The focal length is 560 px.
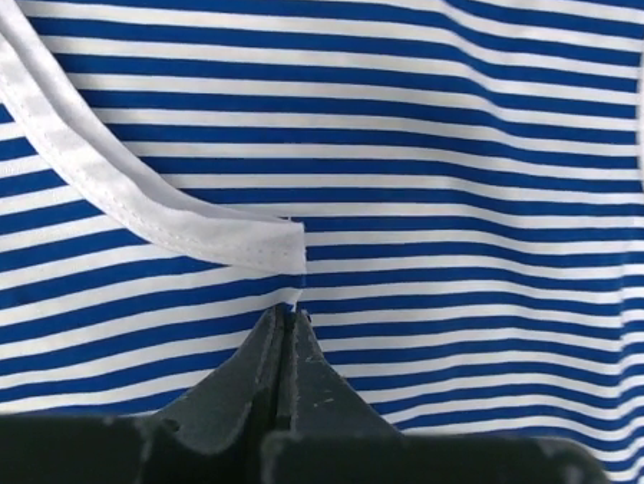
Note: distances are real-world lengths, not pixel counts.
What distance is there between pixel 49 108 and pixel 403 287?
12.7 centimetres

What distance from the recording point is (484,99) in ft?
0.647

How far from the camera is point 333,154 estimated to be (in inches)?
7.27

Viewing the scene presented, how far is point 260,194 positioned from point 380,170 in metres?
0.042

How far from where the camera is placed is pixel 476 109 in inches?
7.74

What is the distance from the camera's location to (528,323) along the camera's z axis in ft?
0.720

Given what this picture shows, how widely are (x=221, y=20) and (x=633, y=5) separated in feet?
0.491

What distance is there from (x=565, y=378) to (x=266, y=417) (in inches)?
7.29

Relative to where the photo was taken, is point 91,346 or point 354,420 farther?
point 91,346

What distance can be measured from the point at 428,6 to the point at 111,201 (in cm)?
11.9

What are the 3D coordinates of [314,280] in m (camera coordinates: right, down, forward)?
(-0.002, 0.013, 0.191)

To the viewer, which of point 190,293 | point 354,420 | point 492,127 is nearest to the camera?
point 354,420

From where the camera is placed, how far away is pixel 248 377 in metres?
0.096

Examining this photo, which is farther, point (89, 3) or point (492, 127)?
point (492, 127)

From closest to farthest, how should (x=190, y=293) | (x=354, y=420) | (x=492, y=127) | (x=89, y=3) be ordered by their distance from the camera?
(x=354, y=420)
(x=89, y=3)
(x=190, y=293)
(x=492, y=127)

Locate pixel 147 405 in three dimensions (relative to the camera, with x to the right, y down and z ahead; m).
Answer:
(-0.057, 0.054, 0.181)

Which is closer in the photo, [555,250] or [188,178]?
[188,178]

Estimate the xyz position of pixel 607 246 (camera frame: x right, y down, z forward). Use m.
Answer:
(0.113, 0.002, 0.223)

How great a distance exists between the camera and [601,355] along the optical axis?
0.760 feet

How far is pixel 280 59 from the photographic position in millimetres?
175

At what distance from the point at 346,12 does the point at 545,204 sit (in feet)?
0.332

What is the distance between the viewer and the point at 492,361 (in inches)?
8.58

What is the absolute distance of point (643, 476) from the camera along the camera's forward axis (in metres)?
0.254
